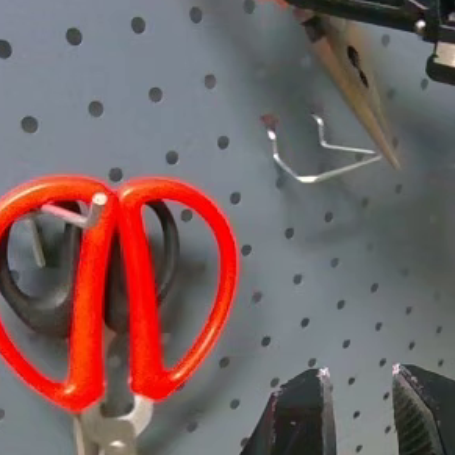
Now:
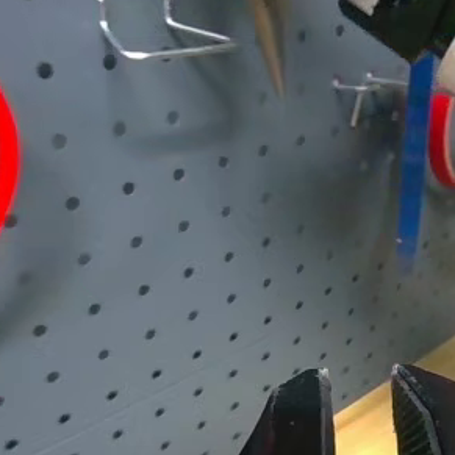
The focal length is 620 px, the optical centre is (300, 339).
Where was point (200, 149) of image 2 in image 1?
[351, 239]
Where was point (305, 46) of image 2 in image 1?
[430, 141]
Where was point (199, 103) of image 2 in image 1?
[348, 203]
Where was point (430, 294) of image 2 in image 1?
out of view
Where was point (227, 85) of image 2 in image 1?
[369, 184]
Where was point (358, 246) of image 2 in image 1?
out of view
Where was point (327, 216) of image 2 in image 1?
out of view
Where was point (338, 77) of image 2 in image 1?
out of view
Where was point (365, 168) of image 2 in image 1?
out of view
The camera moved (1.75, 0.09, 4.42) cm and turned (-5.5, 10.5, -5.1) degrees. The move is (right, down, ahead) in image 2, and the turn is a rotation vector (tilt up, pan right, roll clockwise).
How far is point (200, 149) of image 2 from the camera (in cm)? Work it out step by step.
Same point in image 1: (351, 239)
Lens distortion: small
Without the rotation = (351, 239) rotated by (5.5, -10.5, 5.1) degrees = (249, 177)
Shift in x = 249 - 200 = 49 px
Pixels from centre = 249 - 300 = -51 px
Depth = (focal length · move right - pixels from centre · move ahead) / shift = (620 · 1.75 - (-51) · 4.42) / 49 = (1085 - (-225.42)) / 49 = 1310.42 / 49 = 26.7 cm
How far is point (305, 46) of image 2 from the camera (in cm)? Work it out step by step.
Same point in image 1: (430, 141)
Lens distortion: too large to triangulate
Depth ≈ 27.8 cm
